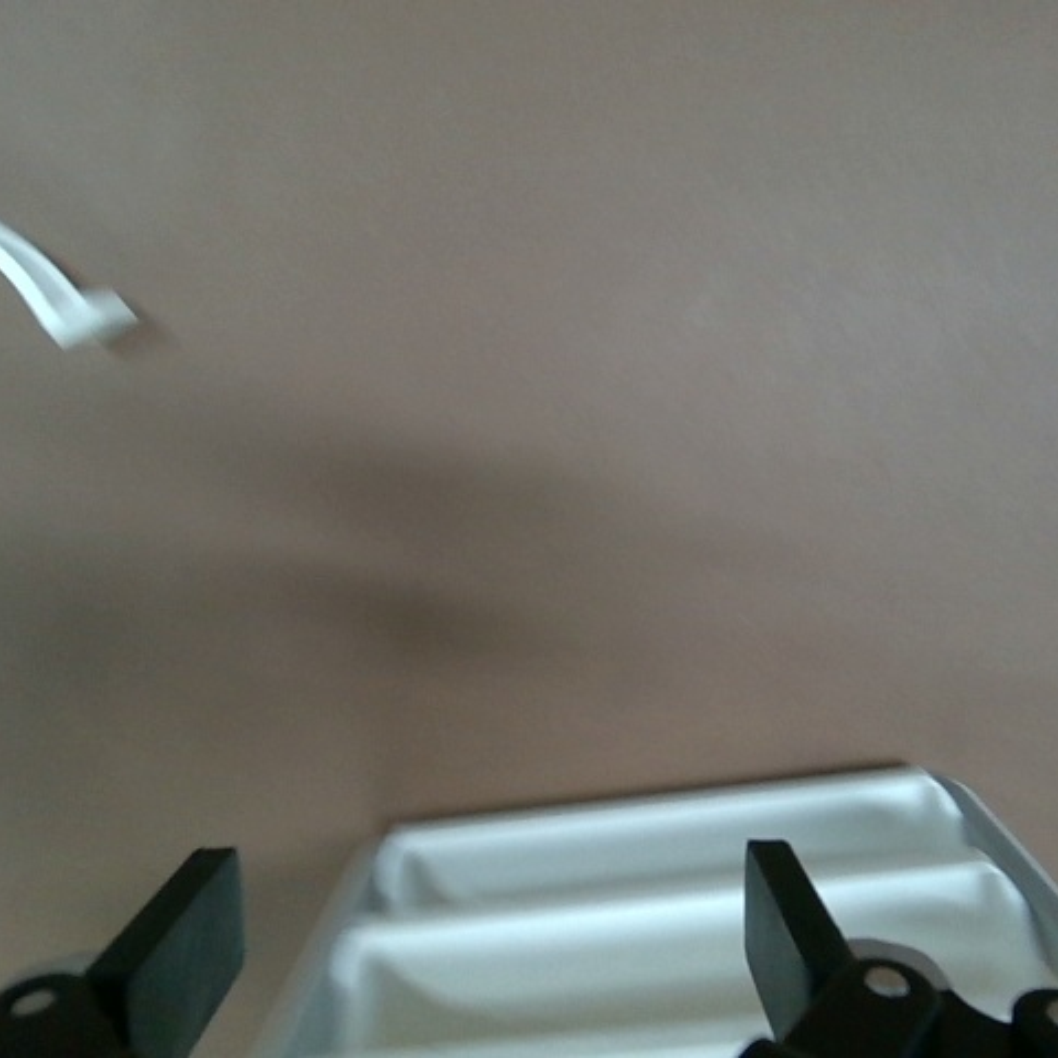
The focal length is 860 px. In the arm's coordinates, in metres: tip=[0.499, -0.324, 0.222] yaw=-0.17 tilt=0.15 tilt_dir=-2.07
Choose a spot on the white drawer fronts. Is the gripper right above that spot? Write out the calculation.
White drawer fronts: pixel (655, 926)
Where the gripper would land: (552, 562)
Gap right in the image ≈ 0.041 m
Gap up in the image ≈ -0.123 m
Image right, in the arm's axes = (cos(yaw), sin(yaw)) = (cos(-0.17), sin(-0.17)) = (0.986, -0.169)
Image up, in the arm's axes = (-sin(yaw), cos(yaw)) = (0.169, 0.986)
Move = gap right × image right + gap up × image up = 0.041 × (0.986, -0.169) + (-0.123) × (0.169, 0.986) = (0.020, -0.128) m
New position = tip + move = (0.499, -0.324) + (0.020, -0.128) = (0.519, -0.452) m
Length of the move = √(0.020² + (-0.128)²) = 0.130 m
Lined up (within 0.02 m)? 0.130 ≥ 0.02, so no
